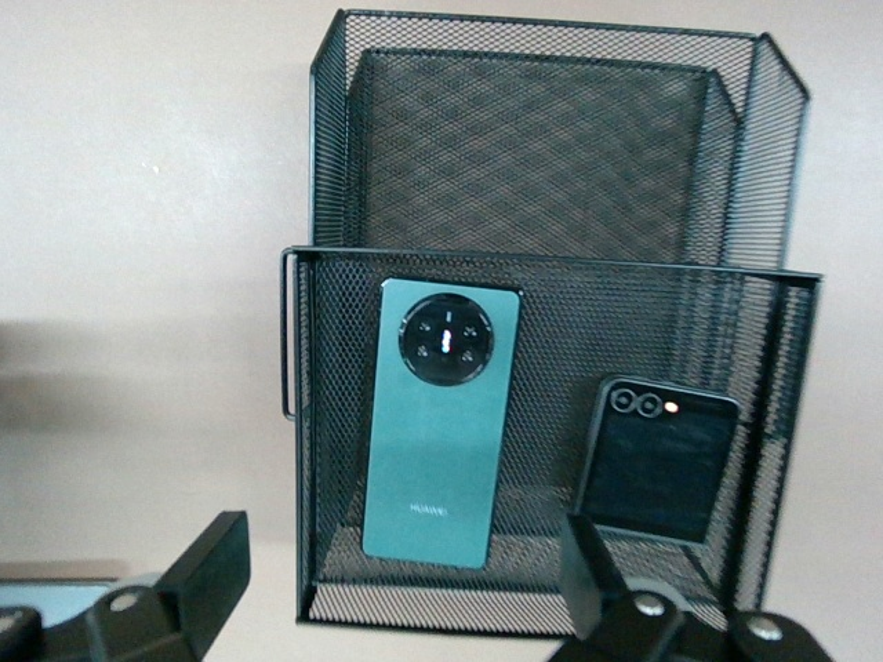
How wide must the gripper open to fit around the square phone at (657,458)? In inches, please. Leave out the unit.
2.8
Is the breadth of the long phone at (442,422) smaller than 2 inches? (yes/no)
no
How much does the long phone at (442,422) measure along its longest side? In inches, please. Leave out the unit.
5.9
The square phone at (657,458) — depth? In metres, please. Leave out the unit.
0.274
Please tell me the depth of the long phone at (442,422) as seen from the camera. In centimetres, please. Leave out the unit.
27.1
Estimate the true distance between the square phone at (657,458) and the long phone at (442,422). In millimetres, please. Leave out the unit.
113
